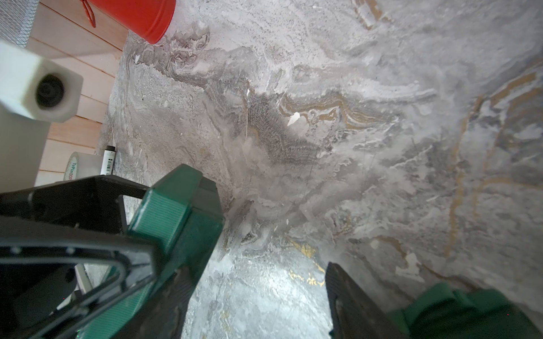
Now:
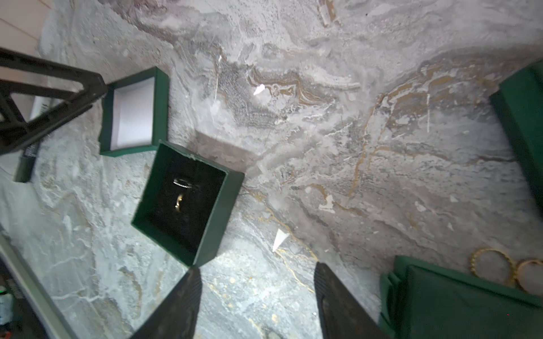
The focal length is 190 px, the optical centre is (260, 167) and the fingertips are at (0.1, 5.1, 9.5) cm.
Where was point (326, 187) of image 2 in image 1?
[404, 241]
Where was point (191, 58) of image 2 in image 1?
[220, 97]
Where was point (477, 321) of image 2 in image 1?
out of view
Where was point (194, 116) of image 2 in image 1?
[226, 157]
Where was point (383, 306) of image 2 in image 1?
out of view
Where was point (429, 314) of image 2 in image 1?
out of view
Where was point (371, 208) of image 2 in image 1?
[493, 278]
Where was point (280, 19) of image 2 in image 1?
[310, 35]
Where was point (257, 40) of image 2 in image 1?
[285, 64]
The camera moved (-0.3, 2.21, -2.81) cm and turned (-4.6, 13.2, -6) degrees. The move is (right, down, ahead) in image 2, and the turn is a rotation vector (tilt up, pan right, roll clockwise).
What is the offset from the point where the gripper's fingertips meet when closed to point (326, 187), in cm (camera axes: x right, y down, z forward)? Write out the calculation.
Same point in image 1: (404, 241)
Lens distortion: small
Without the rotation = (404, 241) rotated by (4.6, -13.2, 6) degrees = (336, 226)
Shift in y = 226 - 187 = 39 px
Pixels from centre = 226 - 167 = 59 px
Depth = (focal length * move down - pixels from centre * move ahead) / shift = (190 * 2.21 - 59 * (-2.81)) / 39 = (419.9 - (-165.79)) / 39 = 585.69 / 39 = 15.0 cm
Right of the camera = (x - centre x) * depth / focal length = (326 - 260) * 15.0 / 190 = 5.2 cm
Down from the camera = (y - centre y) * depth / focal length = (187 - 167) * 15.0 / 190 = 1.6 cm
From the fingertips = (right, down, depth) - fingertips = (5.2, 1.6, 15.0) - (0.1, 5.1, 9.5) = (5.1, -3.5, 5.5) cm
Between the fingers? no
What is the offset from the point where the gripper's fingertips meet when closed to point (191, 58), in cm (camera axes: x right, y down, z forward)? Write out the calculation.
Same point in image 1: (220, 97)
Lens distortion: small
Without the rotation = (220, 97) rotated by (4.6, -13.2, 6) degrees = (178, 66)
Shift in x = 178 - 191 = -13 px
Pixels from centre = 178 - 260 = -82 px
Depth = (focal length * move right - pixels from centre * move ahead) / shift = (190 * (-0.3) - (-82) * (-2.81)) / (-13) = (-57 - 230.42) / (-13) = -287.42 / (-13) = 22.1 cm
Right of the camera: about -8.1 cm
Down from the camera: about -11.8 cm
From the fingertips = (right, down, depth) - fingertips = (-8.1, -11.8, 22.1) - (0.1, 5.1, 9.5) = (-8.2, -16.9, 12.6) cm
Between the fingers? no
